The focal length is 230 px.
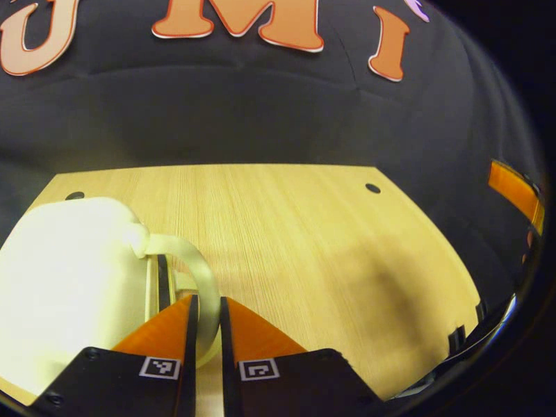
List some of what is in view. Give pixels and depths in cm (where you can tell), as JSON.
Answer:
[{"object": "cream suitcase", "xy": [64, 283]}, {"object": "wooden table", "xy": [295, 228], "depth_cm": 50.4}]

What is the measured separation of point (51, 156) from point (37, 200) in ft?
0.546

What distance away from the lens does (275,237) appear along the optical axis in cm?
47.2

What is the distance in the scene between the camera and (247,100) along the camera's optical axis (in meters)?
0.471

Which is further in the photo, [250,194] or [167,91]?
[250,194]

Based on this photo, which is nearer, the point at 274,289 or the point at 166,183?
the point at 274,289

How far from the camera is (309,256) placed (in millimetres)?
449

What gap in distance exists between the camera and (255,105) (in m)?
0.487

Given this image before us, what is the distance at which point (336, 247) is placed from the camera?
48.4cm

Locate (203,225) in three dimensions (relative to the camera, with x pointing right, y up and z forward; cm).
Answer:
(-16.0, -4.3, 45.9)

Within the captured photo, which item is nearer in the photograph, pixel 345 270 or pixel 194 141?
pixel 345 270

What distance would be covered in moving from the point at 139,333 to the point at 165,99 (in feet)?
1.700

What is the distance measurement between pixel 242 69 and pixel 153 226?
0.449 meters

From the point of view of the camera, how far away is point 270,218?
0.515 m

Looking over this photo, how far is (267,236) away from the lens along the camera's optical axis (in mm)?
469

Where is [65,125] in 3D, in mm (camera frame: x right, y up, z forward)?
(-513, 250, 329)

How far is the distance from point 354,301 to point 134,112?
0.668 metres

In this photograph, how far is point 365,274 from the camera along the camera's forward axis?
43.6 centimetres
